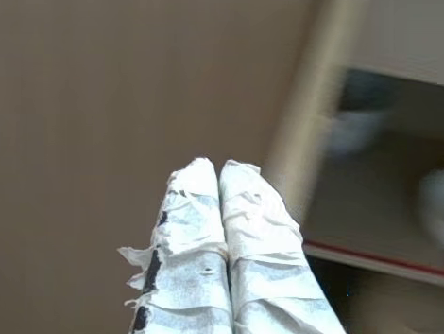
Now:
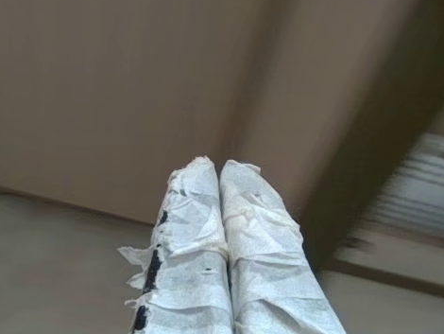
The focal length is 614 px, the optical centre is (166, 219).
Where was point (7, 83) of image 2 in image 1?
out of view
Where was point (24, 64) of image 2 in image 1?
out of view
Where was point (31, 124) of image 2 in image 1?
out of view
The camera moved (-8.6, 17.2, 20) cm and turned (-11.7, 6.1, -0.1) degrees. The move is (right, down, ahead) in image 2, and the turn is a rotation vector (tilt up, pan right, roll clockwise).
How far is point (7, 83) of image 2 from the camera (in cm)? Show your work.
In image 1: out of view, so can't triangulate
Depth ≈ 71.3 cm
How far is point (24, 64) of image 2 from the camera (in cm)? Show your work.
In image 1: out of view, so can't triangulate
Depth ≈ 67.8 cm
